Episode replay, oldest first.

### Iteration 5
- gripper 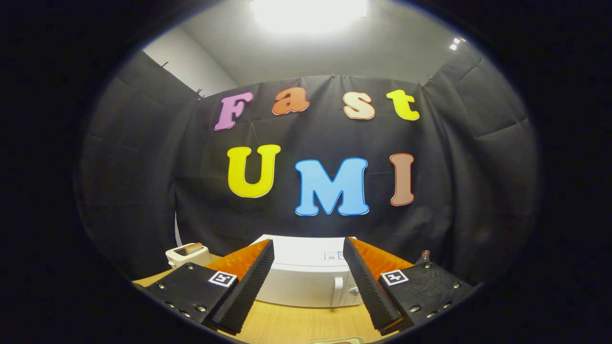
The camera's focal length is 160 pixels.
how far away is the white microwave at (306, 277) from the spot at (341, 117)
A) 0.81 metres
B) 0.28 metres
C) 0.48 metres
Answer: A
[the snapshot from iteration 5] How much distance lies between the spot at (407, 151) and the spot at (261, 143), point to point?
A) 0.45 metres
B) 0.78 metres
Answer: B

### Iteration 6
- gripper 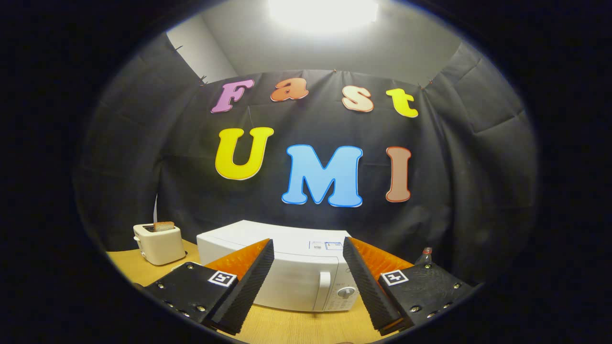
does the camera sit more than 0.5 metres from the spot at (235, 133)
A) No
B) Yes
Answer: B
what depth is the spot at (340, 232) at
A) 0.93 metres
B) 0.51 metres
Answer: B
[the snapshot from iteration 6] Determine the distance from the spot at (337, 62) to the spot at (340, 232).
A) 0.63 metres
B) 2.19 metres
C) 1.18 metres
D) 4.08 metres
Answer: B
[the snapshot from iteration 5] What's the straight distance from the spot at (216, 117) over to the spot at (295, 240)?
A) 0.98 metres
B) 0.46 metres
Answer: A
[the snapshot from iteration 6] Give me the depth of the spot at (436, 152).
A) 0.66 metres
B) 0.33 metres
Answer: A
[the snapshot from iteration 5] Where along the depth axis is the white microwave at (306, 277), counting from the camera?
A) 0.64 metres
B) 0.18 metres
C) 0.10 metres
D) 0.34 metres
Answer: D
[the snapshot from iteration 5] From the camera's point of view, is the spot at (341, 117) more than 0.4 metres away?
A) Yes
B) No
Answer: A
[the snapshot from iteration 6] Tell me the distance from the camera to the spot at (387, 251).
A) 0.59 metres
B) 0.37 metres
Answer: A
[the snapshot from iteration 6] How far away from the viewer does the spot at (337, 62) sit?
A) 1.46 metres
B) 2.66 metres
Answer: A
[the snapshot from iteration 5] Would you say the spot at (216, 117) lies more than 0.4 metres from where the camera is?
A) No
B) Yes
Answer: B
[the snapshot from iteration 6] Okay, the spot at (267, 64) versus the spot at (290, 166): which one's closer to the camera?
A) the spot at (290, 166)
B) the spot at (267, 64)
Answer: A
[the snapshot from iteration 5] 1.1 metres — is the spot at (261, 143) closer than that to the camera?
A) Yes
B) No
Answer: A
